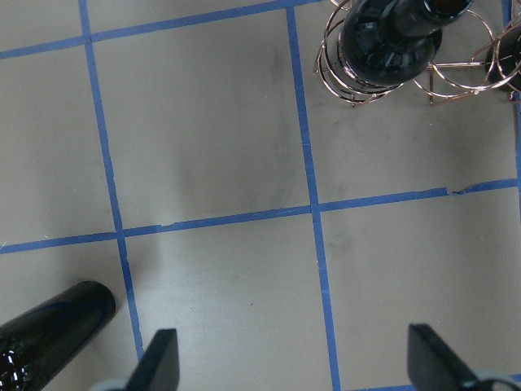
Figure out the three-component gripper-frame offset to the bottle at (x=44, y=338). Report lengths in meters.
0.217 m left, 0.092 m down and 0.184 m forward.

